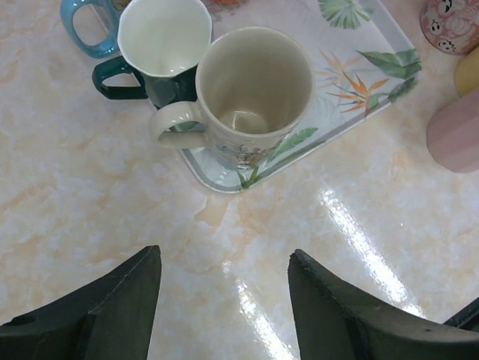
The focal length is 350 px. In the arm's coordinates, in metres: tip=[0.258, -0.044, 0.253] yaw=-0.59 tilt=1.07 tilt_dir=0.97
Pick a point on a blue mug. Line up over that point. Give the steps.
Blue mug: pixel (94, 51)
Spot straight below the gripper: (223, 275)
Offset right in the image ≈ -0.140 m
Offset up in the image ≈ 0.238 m
Image right, in the arm's axes = (cos(yaw), sin(yaw)) = (cos(-0.59), sin(-0.59)) = (0.831, -0.556)
Image up, in the arm's axes = (-sin(yaw), cos(yaw)) = (0.556, 0.831)
Move = offset right × image right + offset up × image up = -0.140 × (0.831, -0.556) + 0.238 × (0.556, 0.831) = (0.016, 0.276) m
Goal = tip + move = (0.258, -0.044) + (0.016, 0.276) = (0.274, 0.232) m
Length of the move = √(0.016² + 0.276²) = 0.276 m
Lined up already (within 0.02 m)? 0.276 ≥ 0.02, so no
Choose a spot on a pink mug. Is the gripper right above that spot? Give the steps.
Pink mug: pixel (455, 26)
Spot straight below the gripper: (223, 275)
Offset right in the image ≈ 0.270 m
Offset up in the image ≈ 0.282 m
Image right, in the arm's axes = (cos(yaw), sin(yaw)) = (cos(-0.59), sin(-0.59)) = (0.831, -0.556)
Image up, in the arm's axes = (-sin(yaw), cos(yaw)) = (0.556, 0.831)
Move = offset right × image right + offset up × image up = 0.270 × (0.831, -0.556) + 0.282 × (0.556, 0.831) = (0.381, 0.084) m
Goal = tip + move = (0.258, -0.044) + (0.381, 0.084) = (0.639, 0.040) m
Length of the move = √(0.381² + 0.084²) = 0.390 m
Lined up (within 0.02 m)? 0.390 ≥ 0.02, so no
